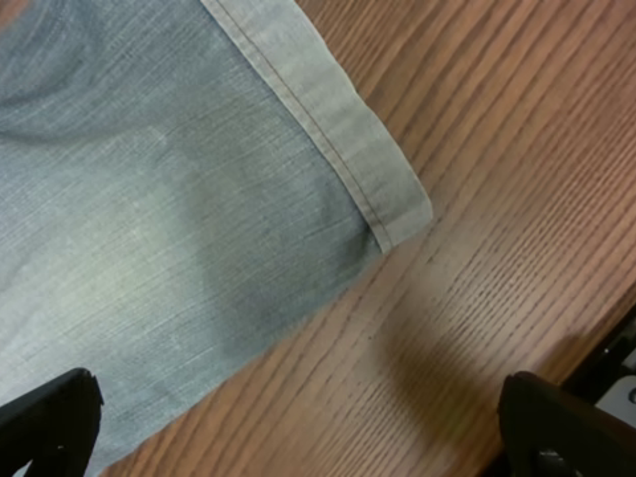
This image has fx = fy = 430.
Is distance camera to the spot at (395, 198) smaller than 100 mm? No
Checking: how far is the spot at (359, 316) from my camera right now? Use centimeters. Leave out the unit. 24.4
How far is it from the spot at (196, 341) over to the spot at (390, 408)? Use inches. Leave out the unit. 4.8
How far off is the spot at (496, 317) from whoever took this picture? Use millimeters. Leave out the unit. 253
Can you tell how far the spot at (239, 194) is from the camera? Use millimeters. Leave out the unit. 222
